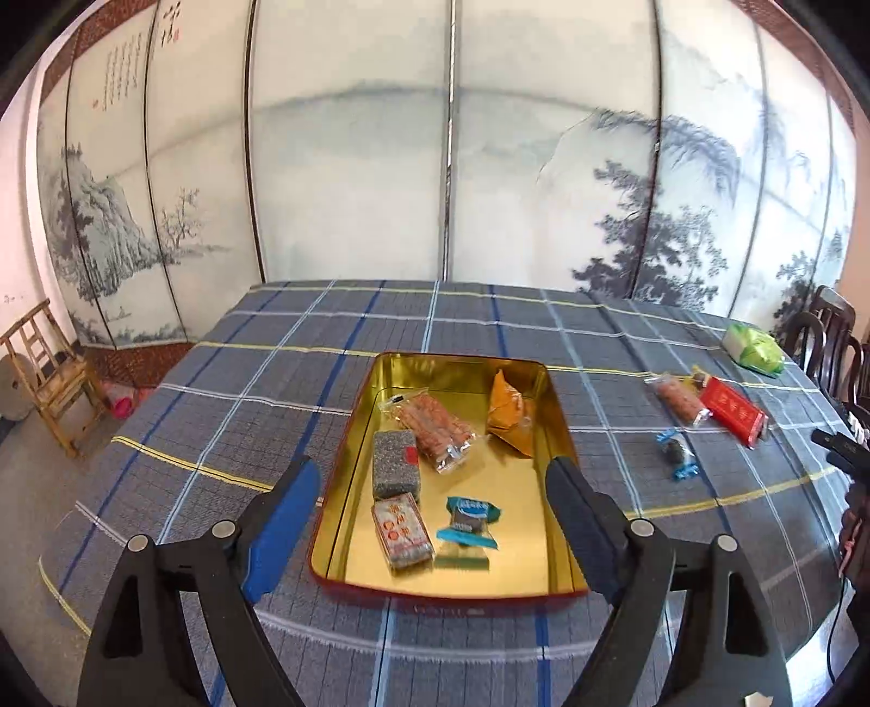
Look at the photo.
(1) Which piece, right or left, would the orange pouch land in if the picture were sliced top to bottom at a point between the orange pack and the orange pouch?
Solution: Left.
(2) If the blue-wrapped candy located at [468, 520] were moved halfway toward the orange pack, would it then be left of the orange pack in the camera's view?
Solution: Yes.
(3) If the photo is cropped starting at the upper edge, would the orange pack be removed before the red-printed packet located at [401, 529]?
Solution: Yes.
(4) If the image is read out row by row starting from the top, is the orange pack reached before the blue-wrapped candy located at [468, 520]?
Solution: Yes.
(5) A scanner reads this picture one horizontal line at a time, beginning with the top line. Which of the orange pouch or the red-printed packet located at [401, 529] does it reach first?
Solution: The orange pouch.
